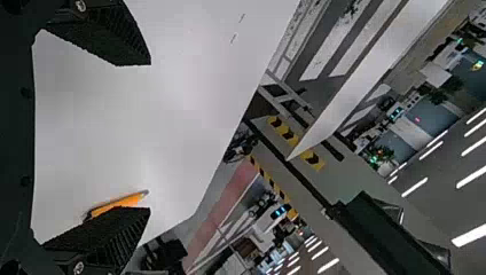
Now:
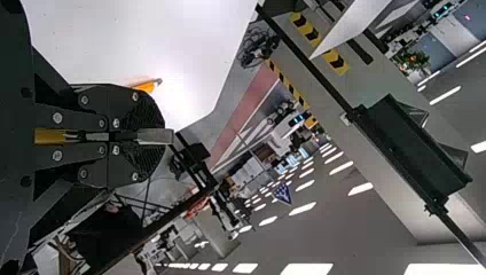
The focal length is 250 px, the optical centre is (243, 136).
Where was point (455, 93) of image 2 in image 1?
[424, 184]
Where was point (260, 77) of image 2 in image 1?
[241, 170]
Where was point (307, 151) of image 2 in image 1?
[292, 245]
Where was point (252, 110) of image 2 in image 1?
[234, 203]
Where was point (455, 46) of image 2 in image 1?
[414, 141]
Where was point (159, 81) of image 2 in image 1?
[146, 192]
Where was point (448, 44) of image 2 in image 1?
[408, 139]
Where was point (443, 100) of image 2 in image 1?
[413, 191]
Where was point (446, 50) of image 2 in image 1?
[407, 145]
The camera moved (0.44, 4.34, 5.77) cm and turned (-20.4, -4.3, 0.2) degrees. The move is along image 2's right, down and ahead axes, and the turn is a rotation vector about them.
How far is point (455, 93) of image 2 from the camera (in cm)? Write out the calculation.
In image 1: (424, 184)
Lens distortion: small
With the camera's turn undone = (424, 184) rotated by (20.4, 4.3, -0.2) degrees = (453, 93)
Shift in x = 453 − 455 = -2 px, too small to triangulate
Depth by eye ≈ 664.4 cm
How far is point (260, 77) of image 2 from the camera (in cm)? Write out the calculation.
In image 1: (241, 170)
Lens distortion: small
With the camera's turn undone = (241, 170) rotated by (20.4, 4.3, -0.2) degrees = (260, 80)
Shift in y = 80 − 77 = 3 px, too small to triangulate
Depth by eye ≈ 392.7 cm
